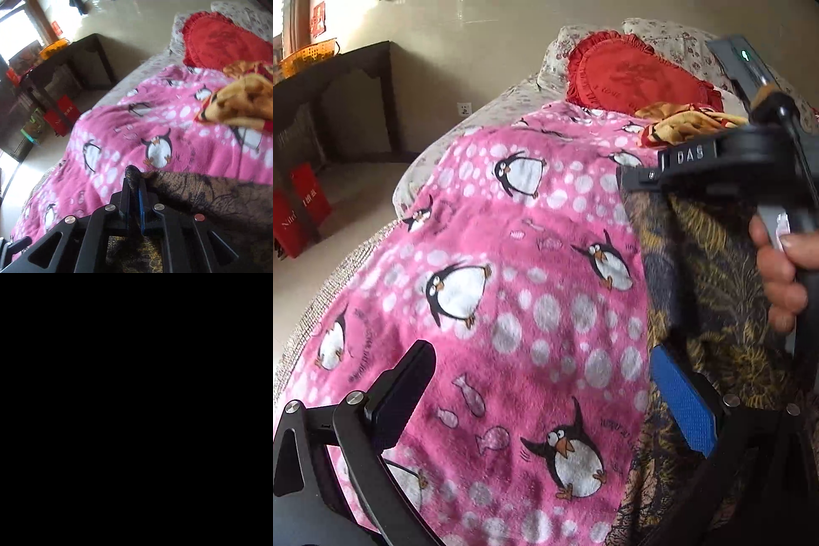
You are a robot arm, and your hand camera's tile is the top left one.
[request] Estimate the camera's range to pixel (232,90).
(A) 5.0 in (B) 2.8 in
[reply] A
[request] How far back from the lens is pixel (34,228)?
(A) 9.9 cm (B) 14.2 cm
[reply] B
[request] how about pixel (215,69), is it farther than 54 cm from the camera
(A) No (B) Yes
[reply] A
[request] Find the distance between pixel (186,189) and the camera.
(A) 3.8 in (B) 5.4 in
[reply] A
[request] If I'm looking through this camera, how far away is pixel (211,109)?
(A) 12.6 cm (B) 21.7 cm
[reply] A
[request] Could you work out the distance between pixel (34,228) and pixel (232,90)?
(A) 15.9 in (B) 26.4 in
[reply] A
